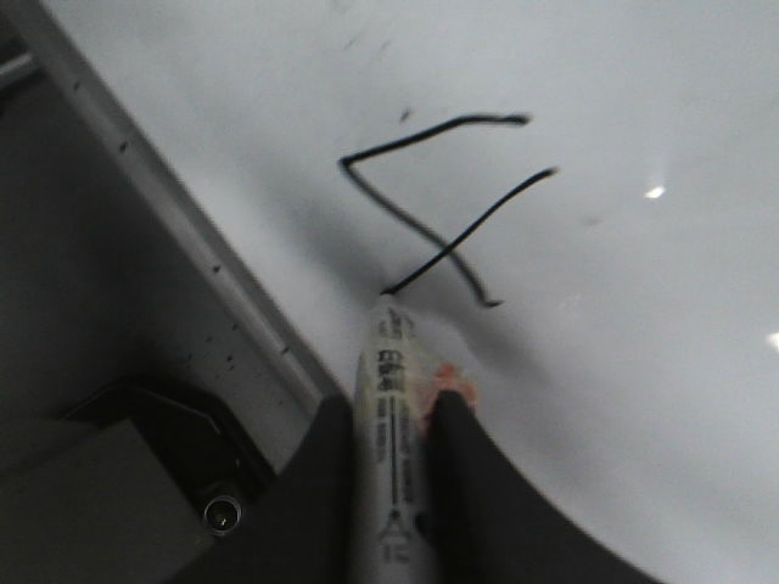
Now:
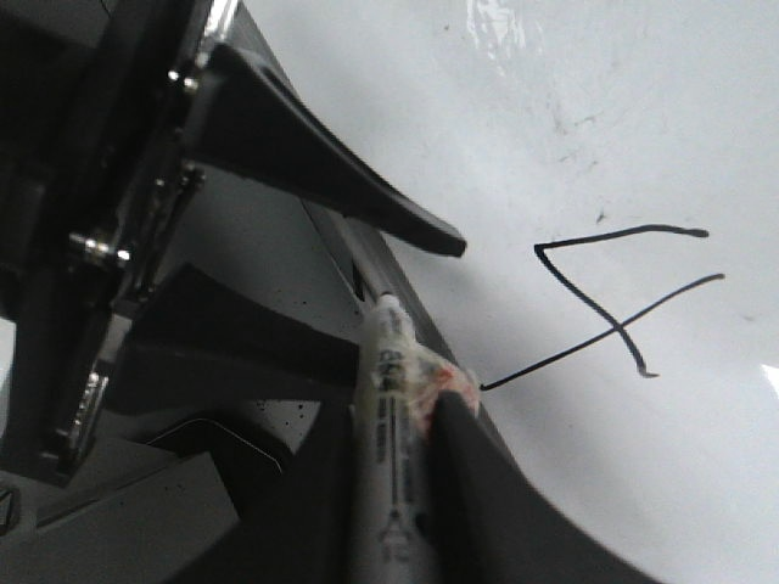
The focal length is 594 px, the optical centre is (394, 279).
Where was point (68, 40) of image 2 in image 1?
moved
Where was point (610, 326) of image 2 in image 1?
[439, 251]
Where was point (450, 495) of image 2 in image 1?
on the gripper
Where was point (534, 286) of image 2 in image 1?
[350, 213]
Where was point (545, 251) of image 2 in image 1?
[354, 165]
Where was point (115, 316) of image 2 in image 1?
out of view
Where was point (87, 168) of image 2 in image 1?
moved
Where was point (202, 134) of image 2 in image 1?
moved
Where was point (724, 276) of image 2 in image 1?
[556, 171]
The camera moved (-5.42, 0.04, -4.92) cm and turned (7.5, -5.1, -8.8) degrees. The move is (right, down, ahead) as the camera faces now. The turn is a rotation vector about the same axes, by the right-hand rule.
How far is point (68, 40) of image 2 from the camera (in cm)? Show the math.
In image 1: it moved, so can't triangulate
Depth by eye ≈ 12.2 cm
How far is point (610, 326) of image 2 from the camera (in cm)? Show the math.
In image 1: (439, 251)
Lens distortion: small
With the camera's turn undone = (439, 251) rotated by (-7.5, 5.1, 8.8) degrees = (491, 340)
Disparity in x = 491 − 610 = -119 px
Pixels from centre = 491 − 394 = 97 px
Depth = (focal length × move right − pixels from centre × move ahead) / disparity = (594 × (-5.42) − 97 × (-4.92)) / (-119) = (-3219.48 − (-477.24)) / (-119) = -2742.24 / (-119) = 23.0 cm
